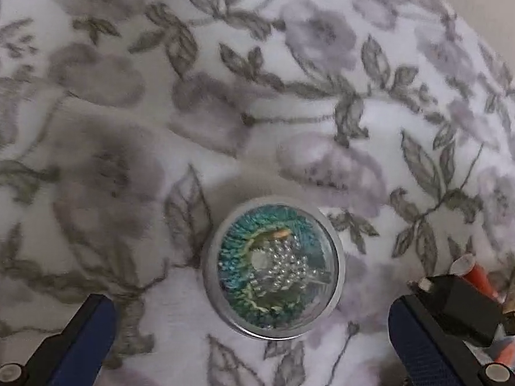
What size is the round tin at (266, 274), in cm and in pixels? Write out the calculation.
Actual size ≈ 7.1 cm
Endpoints: (223, 318), (325, 216)
Size in pixels = √((325 - 223)² + (318 - 216)²) = 144 px
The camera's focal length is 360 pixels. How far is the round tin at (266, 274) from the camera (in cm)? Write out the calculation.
Distance = focal length · actual size / size in pixels = 360 · 7.1 / 144 = 17.8 cm
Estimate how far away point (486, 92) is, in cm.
29.2
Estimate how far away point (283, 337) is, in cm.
16.0
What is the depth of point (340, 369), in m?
0.19
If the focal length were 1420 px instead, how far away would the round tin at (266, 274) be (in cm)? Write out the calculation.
Distance = focal length · actual size / size in pixels = 1420 · 7.1 / 144 = 70.0 cm
